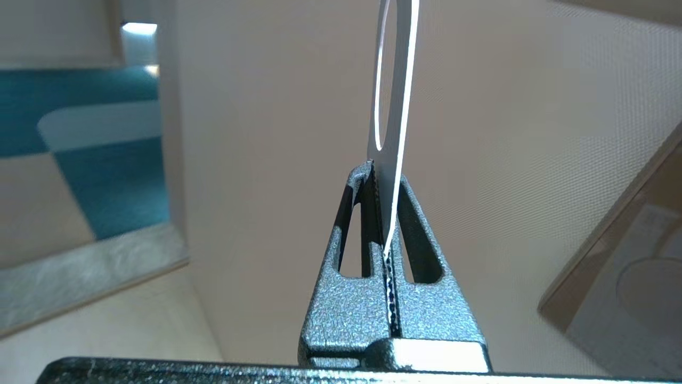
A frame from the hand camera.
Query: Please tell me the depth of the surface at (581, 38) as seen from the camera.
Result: About 17 cm.
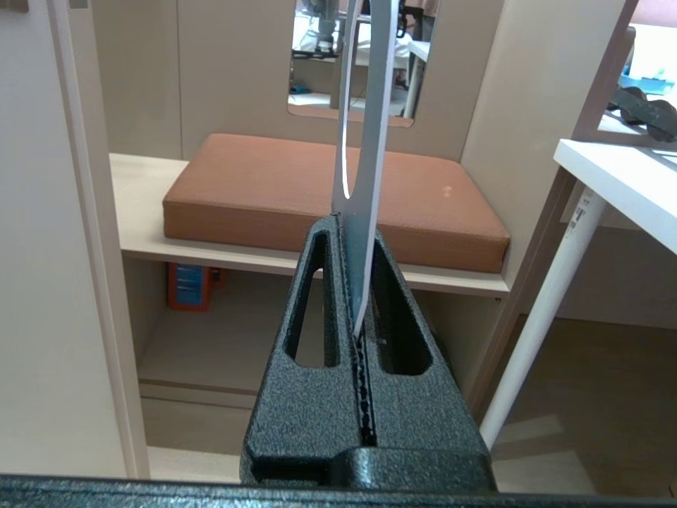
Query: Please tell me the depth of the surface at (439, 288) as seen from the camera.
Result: About 92 cm.
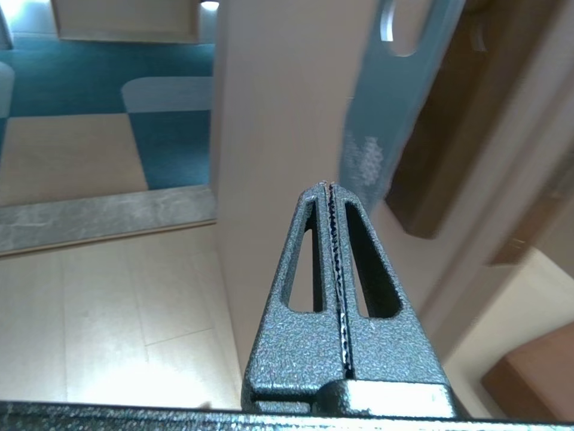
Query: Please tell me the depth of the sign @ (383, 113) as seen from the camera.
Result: About 22 cm.
